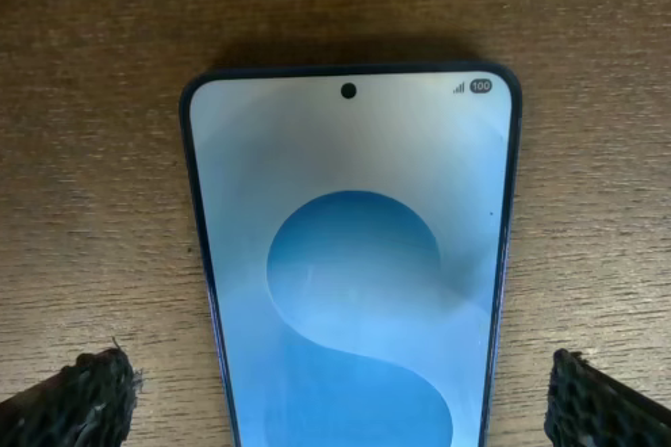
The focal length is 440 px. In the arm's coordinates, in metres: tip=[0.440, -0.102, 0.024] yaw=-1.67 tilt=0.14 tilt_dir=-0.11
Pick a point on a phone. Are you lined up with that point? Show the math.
Phone: at (353, 159)
Going straight down, the gripper lands at: (346, 324)
Offset right in the image ≈ 0.002 m
Offset up in the image ≈ 0.043 m
Image right, in the arm's axes = (cos(yaw), sin(yaw)) = (cos(-1.67), sin(-1.67)) = (-0.099, -0.995)
Image up, in the arm's axes = (-sin(yaw), cos(yaw)) = (0.995, -0.099)
Move = offset right * image right + offset up * image up = 0.002 * (-0.099, -0.995) + 0.043 * (0.995, -0.099) = (0.043, -0.006) m
New position = tip + move = (0.440, -0.102) + (0.043, -0.006) = (0.483, -0.108) m
Distance to move = sqrt(0.043^2 + (-0.006)^2) = 0.043 m
Lined up (within 0.02 m)? 0.043 >= 0.02, so no
